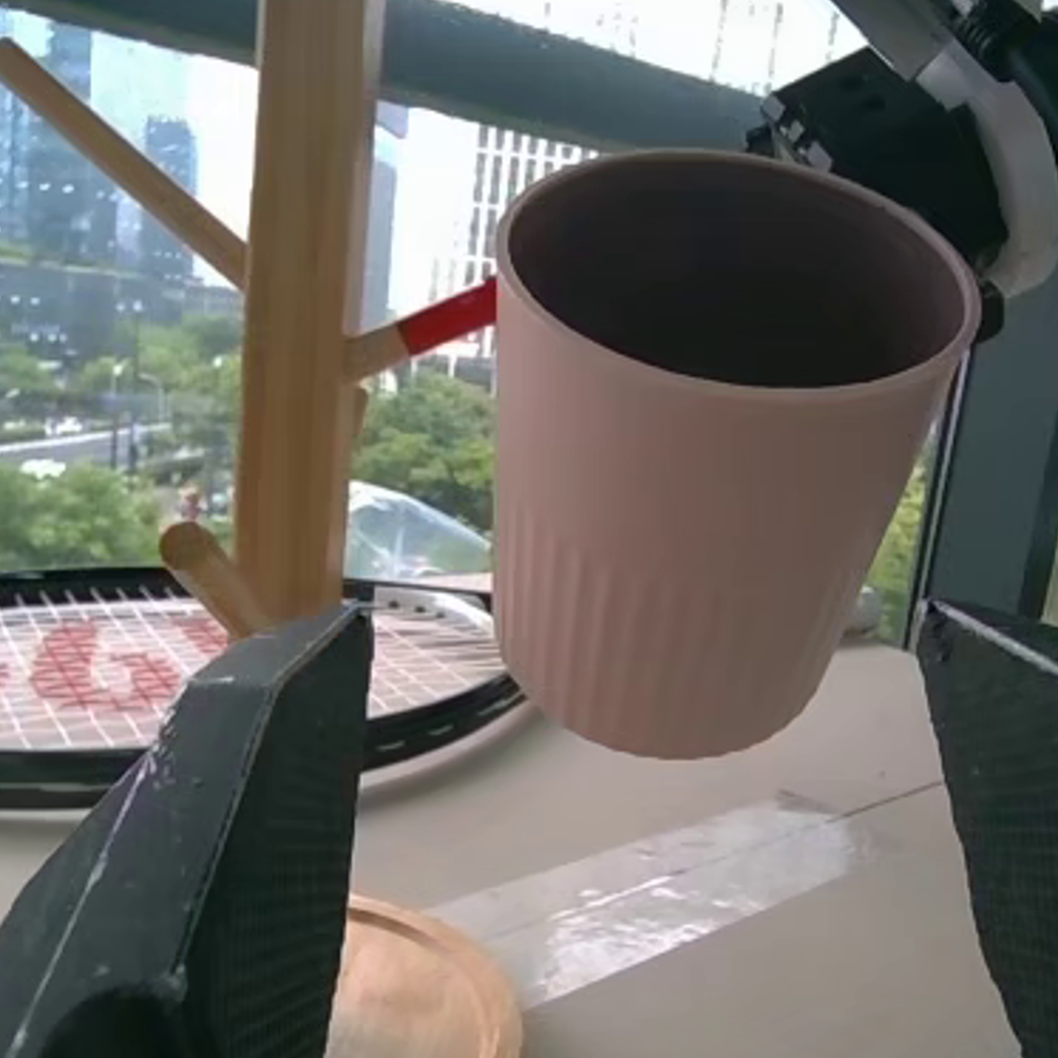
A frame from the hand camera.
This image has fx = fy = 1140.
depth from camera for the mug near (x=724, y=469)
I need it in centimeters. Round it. Approximately 16 centimeters.
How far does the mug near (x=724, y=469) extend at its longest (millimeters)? It measures roughly 109 millimeters.
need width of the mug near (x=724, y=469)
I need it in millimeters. Approximately 66 millimeters.
